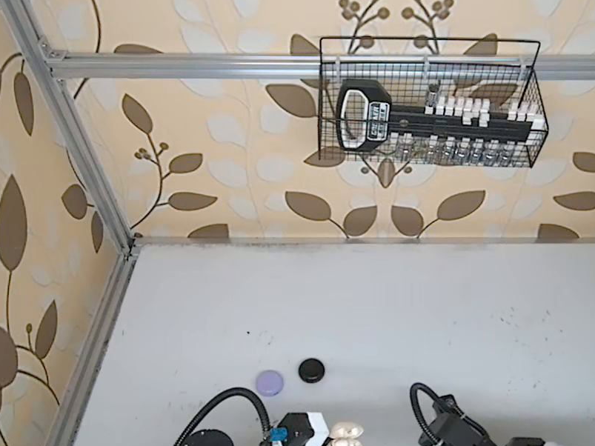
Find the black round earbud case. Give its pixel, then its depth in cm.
(310, 370), 100.3 cm
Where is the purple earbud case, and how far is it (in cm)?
(270, 383), 99.1 cm
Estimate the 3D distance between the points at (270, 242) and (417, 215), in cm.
33.7
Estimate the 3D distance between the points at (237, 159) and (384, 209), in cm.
33.0
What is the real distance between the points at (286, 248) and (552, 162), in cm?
58.9
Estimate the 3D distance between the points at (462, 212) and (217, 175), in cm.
53.1
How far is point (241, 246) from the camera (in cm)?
122.3
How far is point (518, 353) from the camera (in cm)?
103.8
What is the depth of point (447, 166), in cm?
113.5
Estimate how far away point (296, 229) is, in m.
1.24
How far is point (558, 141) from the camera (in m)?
1.06
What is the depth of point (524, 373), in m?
1.03
